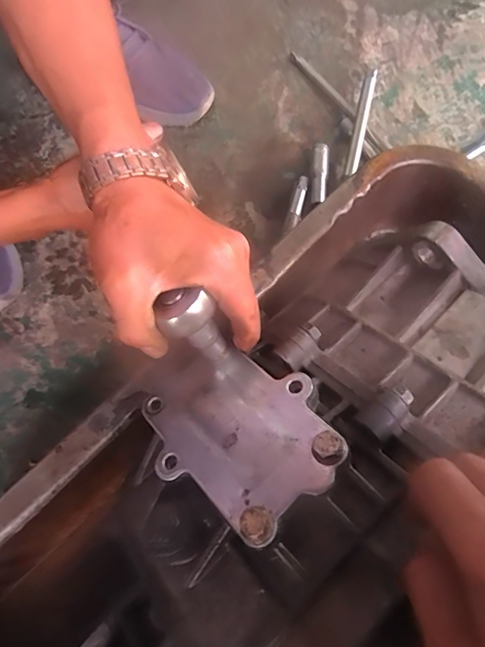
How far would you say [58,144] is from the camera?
553 millimetres

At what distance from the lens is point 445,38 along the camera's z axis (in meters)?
0.608

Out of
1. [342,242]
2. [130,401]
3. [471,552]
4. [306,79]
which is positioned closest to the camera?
[471,552]

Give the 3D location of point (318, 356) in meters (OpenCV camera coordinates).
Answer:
(0.049, 0.021, 0.288)

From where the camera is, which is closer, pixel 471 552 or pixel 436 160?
pixel 471 552

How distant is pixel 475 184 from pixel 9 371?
1.573 feet

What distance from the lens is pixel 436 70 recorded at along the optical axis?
58.6 centimetres

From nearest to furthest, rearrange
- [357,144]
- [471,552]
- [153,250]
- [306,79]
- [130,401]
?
[471,552]
[153,250]
[130,401]
[357,144]
[306,79]

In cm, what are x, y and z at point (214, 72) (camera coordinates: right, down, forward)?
(-3.7, -33.3, 59.0)

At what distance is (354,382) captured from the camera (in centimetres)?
27.0

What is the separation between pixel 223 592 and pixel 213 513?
4.1cm

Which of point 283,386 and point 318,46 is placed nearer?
point 283,386

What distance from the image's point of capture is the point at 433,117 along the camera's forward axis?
55.7 cm

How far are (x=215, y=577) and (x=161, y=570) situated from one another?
0.120 ft

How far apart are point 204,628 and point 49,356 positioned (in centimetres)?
30.9

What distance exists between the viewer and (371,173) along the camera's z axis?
0.402 metres

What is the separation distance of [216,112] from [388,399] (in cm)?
45.7

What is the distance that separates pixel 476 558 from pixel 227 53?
650mm

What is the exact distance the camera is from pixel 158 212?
0.256 m

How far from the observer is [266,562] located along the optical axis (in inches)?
9.36

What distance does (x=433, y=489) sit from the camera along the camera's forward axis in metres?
0.167

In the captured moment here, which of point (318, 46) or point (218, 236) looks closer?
point (218, 236)

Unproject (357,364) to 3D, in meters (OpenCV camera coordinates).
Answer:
(0.074, 0.026, 0.286)
